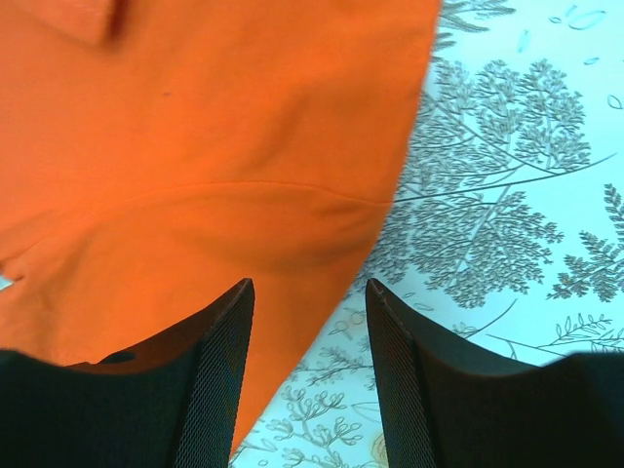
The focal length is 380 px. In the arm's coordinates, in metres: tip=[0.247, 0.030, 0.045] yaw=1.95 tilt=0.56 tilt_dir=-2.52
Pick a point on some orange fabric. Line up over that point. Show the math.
Orange fabric: pixel (213, 146)
Where the gripper would land: (319, 258)
Offset right in the image ≈ -0.046 m
Offset up in the image ≈ 0.051 m
Image right, in the arm's axes = (cos(yaw), sin(yaw)) = (cos(1.95), sin(1.95)) = (-0.370, 0.929)
Image up, in the arm's axes = (-sin(yaw), cos(yaw)) = (-0.929, -0.370)
Move = offset right × image right + offset up × image up = -0.046 × (-0.370, 0.929) + 0.051 × (-0.929, -0.370) = (-0.030, -0.062) m
New position = tip + move = (0.247, 0.030) + (-0.030, -0.062) = (0.217, -0.032) m
Length of the move = √((-0.030)² + (-0.062)²) = 0.069 m
Lined up to begin with (within 0.02 m)? 0.069 ≥ 0.02, so no
